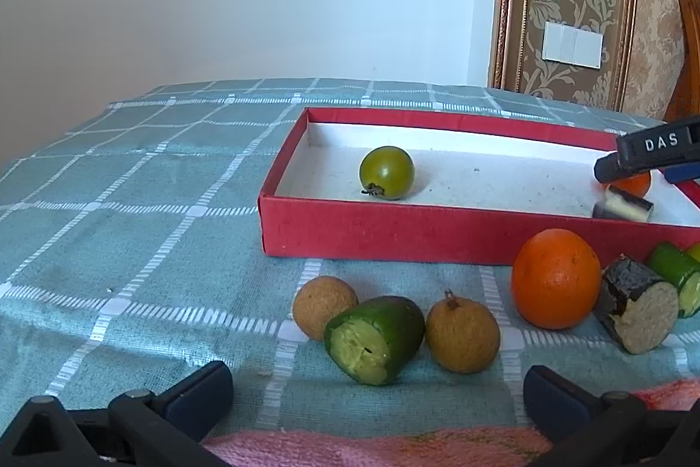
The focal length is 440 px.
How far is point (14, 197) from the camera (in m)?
0.280
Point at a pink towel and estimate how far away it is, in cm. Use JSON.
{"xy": [435, 460], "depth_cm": 11.4}
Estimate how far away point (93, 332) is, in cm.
16.5
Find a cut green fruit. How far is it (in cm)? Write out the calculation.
Pixel: (372, 339)
Edges: (344, 371), (405, 298)
Span in the image = sqrt((405 - 344)^2 + (371 - 298)^2) = 95 px
Actual span: about 3.4 cm
Depth = focal length * actual span / span in the image = 440 * 3.4 / 95 = 15.7 cm
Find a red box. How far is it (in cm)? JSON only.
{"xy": [478, 221], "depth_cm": 20.9}
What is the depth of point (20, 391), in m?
0.129
